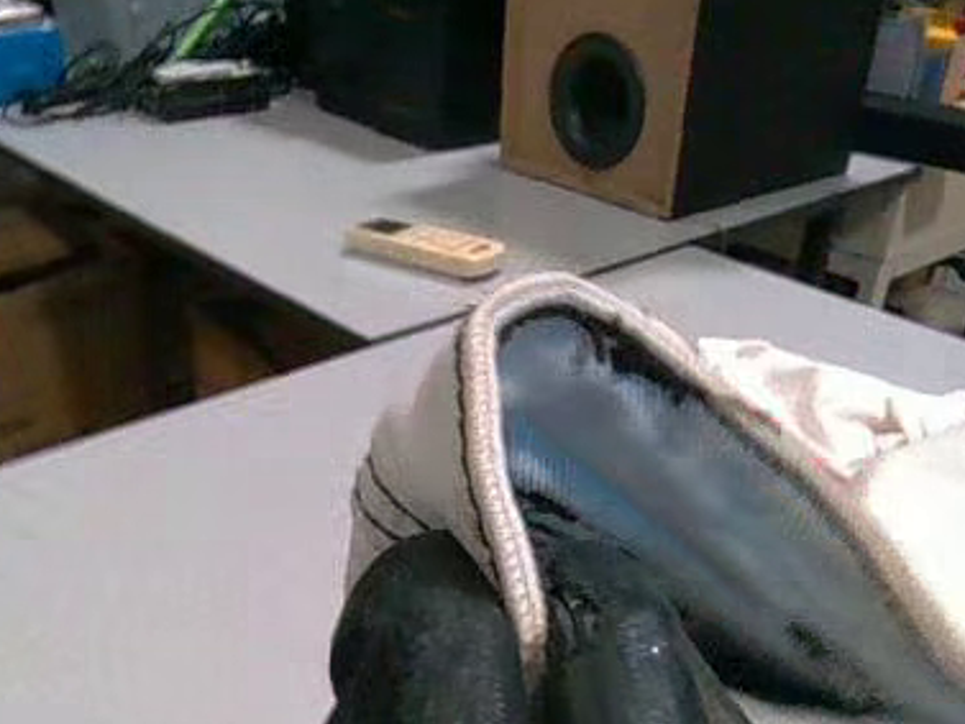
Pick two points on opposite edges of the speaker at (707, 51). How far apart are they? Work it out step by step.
Real size ≈ 31.6 cm
Endpoints: (505, 51), (871, 51)
Size in the image = 871 − 505 = 366 px
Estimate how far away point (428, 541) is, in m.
0.084
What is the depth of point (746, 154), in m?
0.866
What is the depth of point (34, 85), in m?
1.149
